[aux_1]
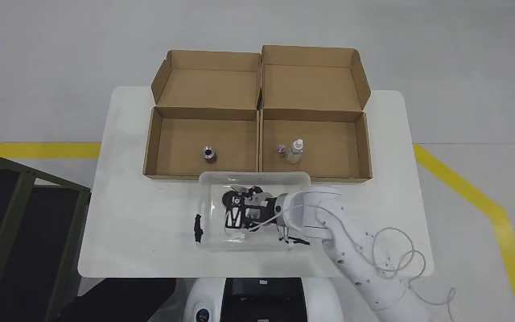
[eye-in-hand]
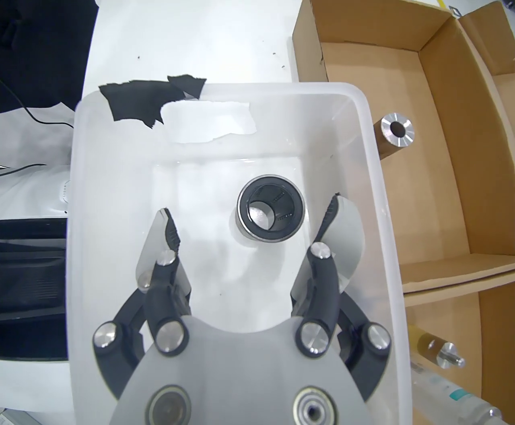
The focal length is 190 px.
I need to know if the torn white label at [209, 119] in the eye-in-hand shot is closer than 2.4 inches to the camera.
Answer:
No
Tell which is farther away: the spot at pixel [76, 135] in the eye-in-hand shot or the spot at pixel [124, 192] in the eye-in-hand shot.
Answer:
It would be the spot at pixel [124, 192] in the eye-in-hand shot.
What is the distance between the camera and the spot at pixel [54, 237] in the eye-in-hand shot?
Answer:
Looks like 20.2 inches.
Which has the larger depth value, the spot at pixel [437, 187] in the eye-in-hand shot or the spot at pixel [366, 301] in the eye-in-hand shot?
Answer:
It would be the spot at pixel [437, 187] in the eye-in-hand shot.
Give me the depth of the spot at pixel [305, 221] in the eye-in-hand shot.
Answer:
About 8.3 inches.
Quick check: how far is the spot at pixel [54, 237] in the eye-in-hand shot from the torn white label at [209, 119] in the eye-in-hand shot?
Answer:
roughly 26.1 inches
